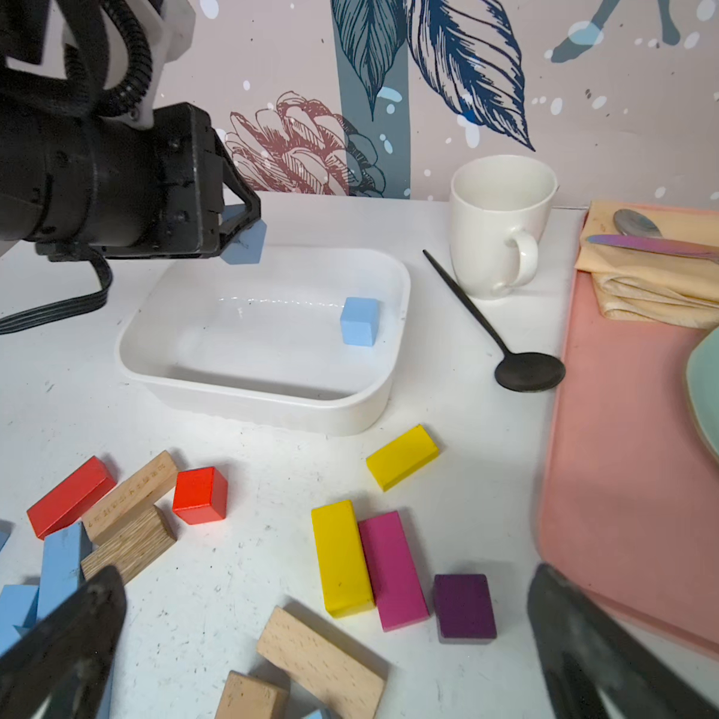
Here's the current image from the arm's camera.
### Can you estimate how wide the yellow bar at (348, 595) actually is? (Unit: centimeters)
2.8 cm

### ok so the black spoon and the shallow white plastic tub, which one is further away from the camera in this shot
The shallow white plastic tub

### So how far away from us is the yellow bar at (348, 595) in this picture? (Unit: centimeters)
23.7 cm

